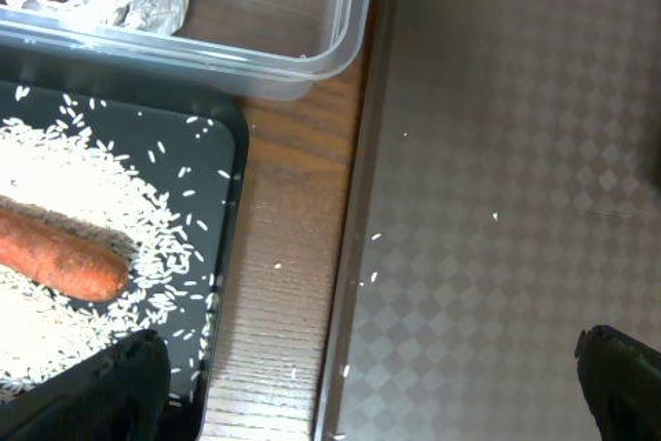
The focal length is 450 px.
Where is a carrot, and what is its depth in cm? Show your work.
Location: (61, 261)
Edge pixels: (12, 268), (31, 220)
Apparent size = √((31 - 12)² + (268 - 220)²) = 52 px
Physical size ≈ 2.4 cm
Depth = focal length · physical size / apparent size = 450 · 2.4 / 52 = 20.8 cm
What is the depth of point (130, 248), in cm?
24.2
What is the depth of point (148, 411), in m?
0.088
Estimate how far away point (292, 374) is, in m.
0.261
